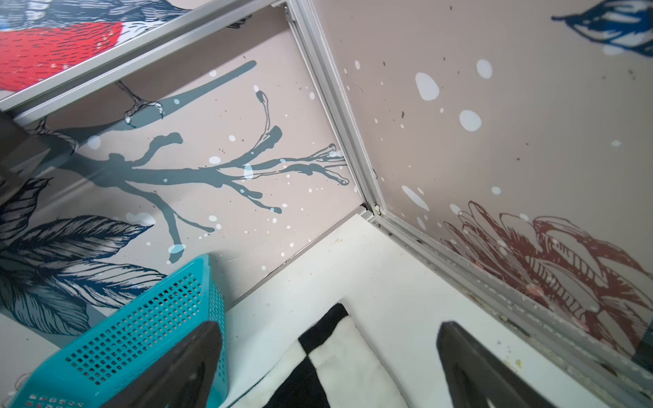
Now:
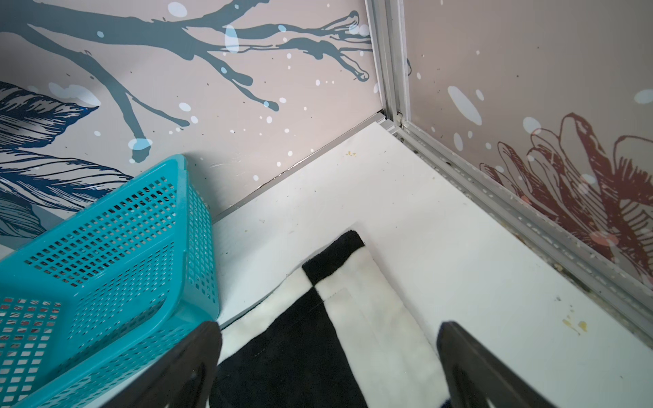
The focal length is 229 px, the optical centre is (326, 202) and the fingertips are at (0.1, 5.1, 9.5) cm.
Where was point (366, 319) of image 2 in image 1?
[350, 380]
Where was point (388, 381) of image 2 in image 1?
out of view
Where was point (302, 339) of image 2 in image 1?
[298, 406]
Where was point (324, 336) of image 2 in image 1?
[316, 402]
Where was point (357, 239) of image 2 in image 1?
[342, 310]
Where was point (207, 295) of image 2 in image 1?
[218, 373]
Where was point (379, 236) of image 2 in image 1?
[360, 307]
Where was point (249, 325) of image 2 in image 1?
[253, 401]
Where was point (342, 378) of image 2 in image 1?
out of view
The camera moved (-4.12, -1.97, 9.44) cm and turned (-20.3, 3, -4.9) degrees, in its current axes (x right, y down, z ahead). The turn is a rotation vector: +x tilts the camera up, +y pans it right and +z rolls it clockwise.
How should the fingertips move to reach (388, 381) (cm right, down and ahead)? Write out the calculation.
In image 1: out of view, so can't triangulate
Estimated depth ≈ 21.4 cm
Right of the camera ≈ 5.8 cm
Down from the camera ≈ 15.6 cm
Offset = (right, down, depth) − fingertips = (5.8, 15.6, 21.4) − (0.1, 5.1, 9.5) = (5.7, 10.5, 11.9) cm
Between the fingers? no
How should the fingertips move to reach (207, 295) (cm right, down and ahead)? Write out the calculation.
In image 1: (218, 373)
Lens distortion: small, but non-square pixels can throw off triangulation
Estimated depth ≈ 28.6 cm
Right of the camera ≈ -14.8 cm
Down from the camera ≈ 10.9 cm
Offset = (right, down, depth) − fingertips = (-14.8, 10.9, 28.6) − (0.1, 5.1, 9.5) = (-14.9, 5.8, 19.1) cm
Between the fingers? no
